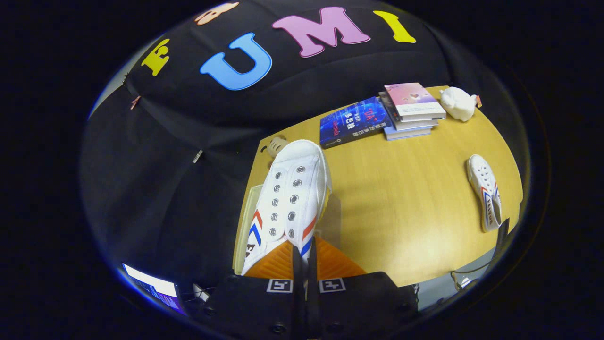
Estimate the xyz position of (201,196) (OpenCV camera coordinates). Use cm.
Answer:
(-68.4, 15.1, 84.0)

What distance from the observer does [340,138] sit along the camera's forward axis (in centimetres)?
51.9

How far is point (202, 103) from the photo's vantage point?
25.51 inches

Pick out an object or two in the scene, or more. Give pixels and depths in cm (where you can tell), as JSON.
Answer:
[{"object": "small pale toy", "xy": [276, 144], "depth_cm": 65.2}, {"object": "white plush toy", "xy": [458, 104]}, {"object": "wooden table", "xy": [406, 198], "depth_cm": 33.4}, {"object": "lit screen", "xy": [154, 288]}, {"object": "clear storage box", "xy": [244, 229]}, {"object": "white canvas shoe", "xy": [293, 188], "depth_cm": 15.2}]

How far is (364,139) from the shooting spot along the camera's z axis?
514mm

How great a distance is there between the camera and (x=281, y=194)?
0.154 m

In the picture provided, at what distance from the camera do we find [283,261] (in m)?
0.097

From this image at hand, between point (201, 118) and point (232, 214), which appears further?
point (232, 214)

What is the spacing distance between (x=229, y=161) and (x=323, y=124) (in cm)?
76.1

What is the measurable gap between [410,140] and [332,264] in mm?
497

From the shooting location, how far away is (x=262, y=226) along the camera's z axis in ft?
0.469

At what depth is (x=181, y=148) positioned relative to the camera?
78.8 centimetres

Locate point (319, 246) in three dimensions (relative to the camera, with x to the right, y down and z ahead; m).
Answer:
(0.011, 0.069, 0.119)

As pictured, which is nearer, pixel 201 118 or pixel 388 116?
pixel 388 116

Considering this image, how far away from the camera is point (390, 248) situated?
11.32 inches

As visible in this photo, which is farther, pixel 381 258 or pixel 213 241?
pixel 213 241

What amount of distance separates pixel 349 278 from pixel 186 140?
1.165m

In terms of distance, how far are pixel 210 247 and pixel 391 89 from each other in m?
1.350
